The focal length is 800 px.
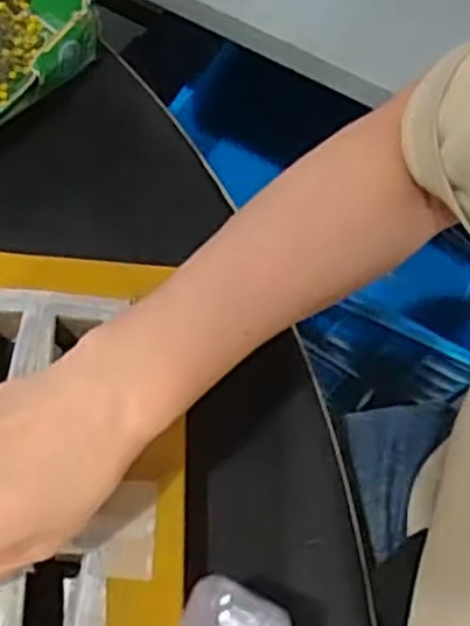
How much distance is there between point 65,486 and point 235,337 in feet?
0.30

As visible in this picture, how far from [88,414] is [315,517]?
0.568ft

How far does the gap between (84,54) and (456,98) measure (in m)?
0.28

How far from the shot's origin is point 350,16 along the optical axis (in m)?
0.69

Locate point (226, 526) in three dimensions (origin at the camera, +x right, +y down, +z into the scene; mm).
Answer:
(-6, 107, 434)

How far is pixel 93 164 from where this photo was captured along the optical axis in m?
0.51

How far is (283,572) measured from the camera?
1.408ft

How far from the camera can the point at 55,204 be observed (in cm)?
49.0

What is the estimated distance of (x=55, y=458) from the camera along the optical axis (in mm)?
310

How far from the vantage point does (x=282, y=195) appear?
1.238 feet

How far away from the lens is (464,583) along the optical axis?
321 mm

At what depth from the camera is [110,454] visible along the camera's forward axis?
1.047ft

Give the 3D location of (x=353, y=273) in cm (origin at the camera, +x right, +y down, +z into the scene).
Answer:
(5.3, -2.0, 37.8)

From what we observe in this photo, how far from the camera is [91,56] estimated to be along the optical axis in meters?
0.53

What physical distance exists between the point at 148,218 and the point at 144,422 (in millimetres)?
200

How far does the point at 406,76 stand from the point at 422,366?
26.4 cm

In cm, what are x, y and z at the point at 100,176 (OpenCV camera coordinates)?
(-8.6, -8.8, 50.5)
